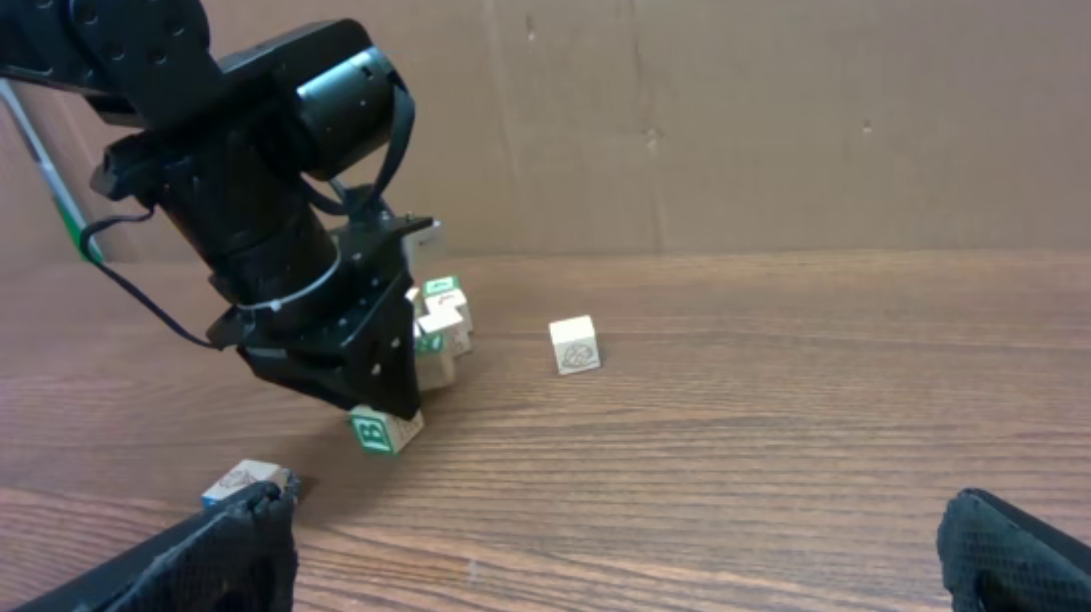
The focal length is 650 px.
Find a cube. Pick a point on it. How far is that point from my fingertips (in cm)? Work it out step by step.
Where the fingertips would meet: pixel (631, 520), depth: about 9.5 cm
Cube: pixel (573, 341), depth: about 46.1 cm
Forward = object depth - fingertip depth = 46.1 - 9.5 = 36.6 cm
Right of the fingertips: about -4.2 cm
Down from the fingertips: about 0.7 cm
Straight-line distance = sqrt(forward^2 + right^2 + down^2) = sqrt(36.6^2 + (-4.2)^2 + 0.7^2) = 36.8 cm
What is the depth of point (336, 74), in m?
0.317
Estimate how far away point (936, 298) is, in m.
0.505
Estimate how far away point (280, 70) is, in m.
0.302
